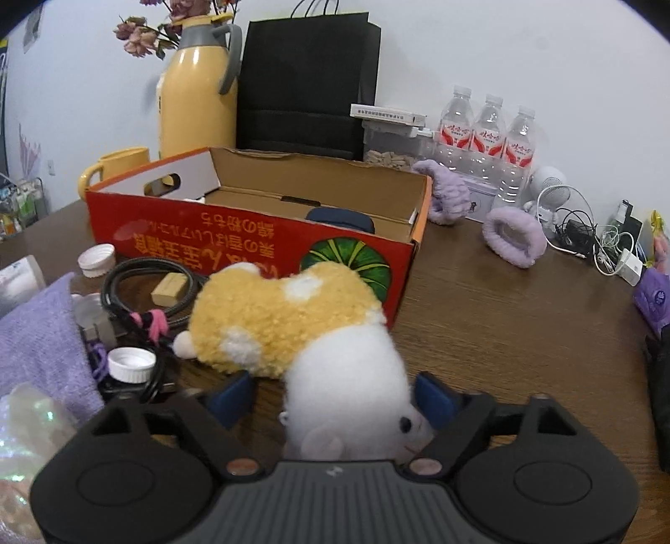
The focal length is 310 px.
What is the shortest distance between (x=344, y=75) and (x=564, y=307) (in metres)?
0.464

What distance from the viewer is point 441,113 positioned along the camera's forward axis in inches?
19.05

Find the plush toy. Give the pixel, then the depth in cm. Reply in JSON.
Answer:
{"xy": [293, 318], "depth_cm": 13.7}

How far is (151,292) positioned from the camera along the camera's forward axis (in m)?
0.218

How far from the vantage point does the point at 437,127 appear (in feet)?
1.647

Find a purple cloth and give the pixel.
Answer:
(42, 343)

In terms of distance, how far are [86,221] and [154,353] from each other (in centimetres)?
34.3

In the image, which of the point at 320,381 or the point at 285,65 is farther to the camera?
the point at 285,65

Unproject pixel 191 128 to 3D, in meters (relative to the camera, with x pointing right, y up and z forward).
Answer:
(-0.227, 0.273, 0.397)

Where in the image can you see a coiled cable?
[146, 288]

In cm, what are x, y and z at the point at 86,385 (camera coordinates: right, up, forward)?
(-12.8, -4.3, 11.8)

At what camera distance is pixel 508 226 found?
0.330 meters

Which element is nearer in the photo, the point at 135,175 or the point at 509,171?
the point at 135,175

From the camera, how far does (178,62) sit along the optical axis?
0.340 meters

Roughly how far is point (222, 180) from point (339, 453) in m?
0.438

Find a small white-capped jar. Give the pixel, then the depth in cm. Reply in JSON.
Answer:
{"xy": [130, 366], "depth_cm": 13.1}

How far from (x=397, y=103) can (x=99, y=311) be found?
1.922 ft

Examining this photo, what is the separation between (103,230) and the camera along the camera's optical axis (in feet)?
0.803

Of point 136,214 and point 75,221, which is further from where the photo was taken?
point 75,221

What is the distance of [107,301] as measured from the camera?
163mm

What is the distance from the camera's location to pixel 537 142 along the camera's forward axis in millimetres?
415
